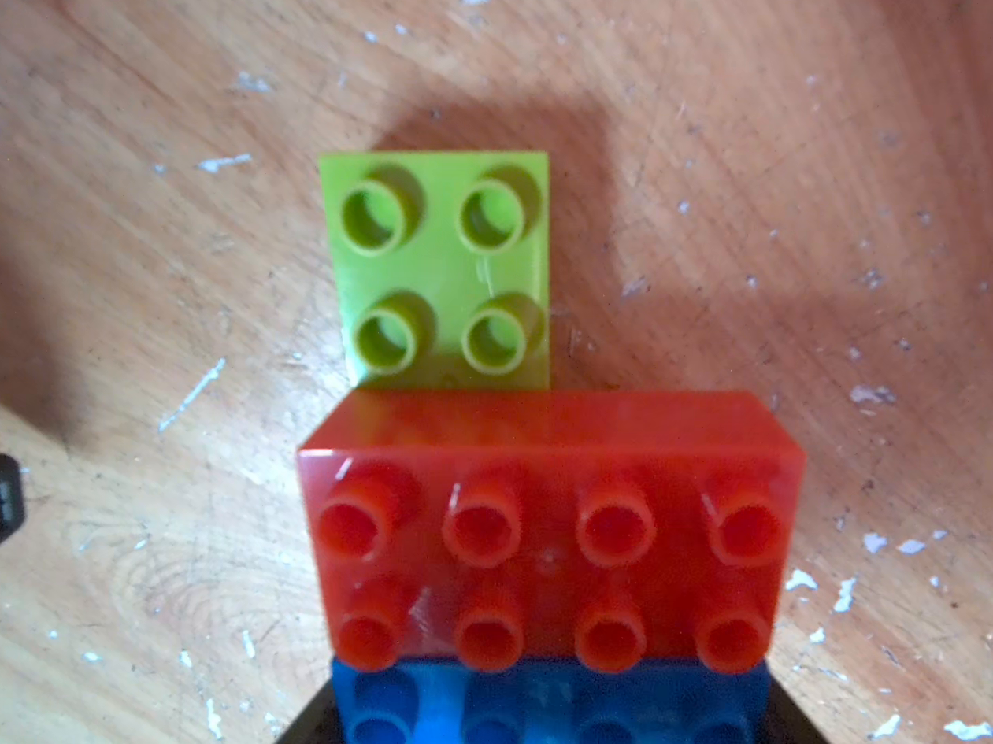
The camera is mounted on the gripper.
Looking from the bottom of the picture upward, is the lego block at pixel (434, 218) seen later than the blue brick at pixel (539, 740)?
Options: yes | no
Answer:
yes
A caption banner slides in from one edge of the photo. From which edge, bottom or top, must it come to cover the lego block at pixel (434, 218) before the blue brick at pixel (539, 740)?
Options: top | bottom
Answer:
top
